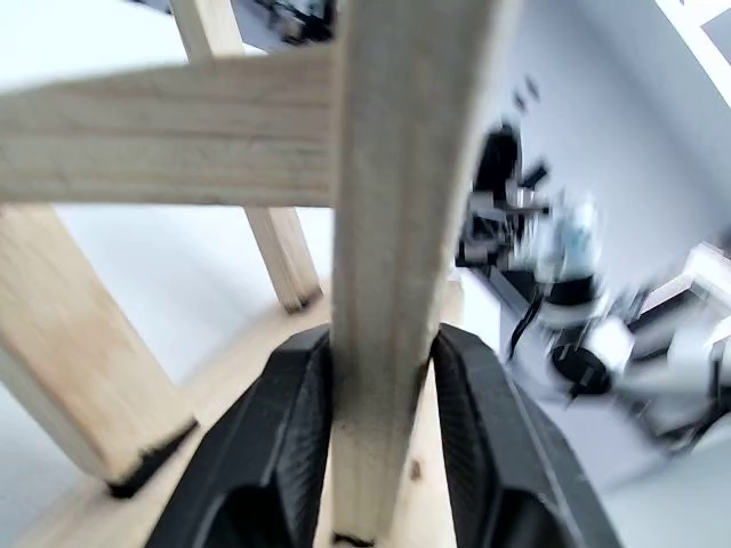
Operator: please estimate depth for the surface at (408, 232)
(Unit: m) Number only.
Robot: 0.063
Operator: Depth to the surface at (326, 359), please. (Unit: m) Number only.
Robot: 0.081
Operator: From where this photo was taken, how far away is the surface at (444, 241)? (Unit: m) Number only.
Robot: 0.064
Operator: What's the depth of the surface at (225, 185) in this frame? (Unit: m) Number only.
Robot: 0.076
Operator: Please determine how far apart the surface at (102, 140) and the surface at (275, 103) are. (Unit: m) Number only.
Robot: 0.041
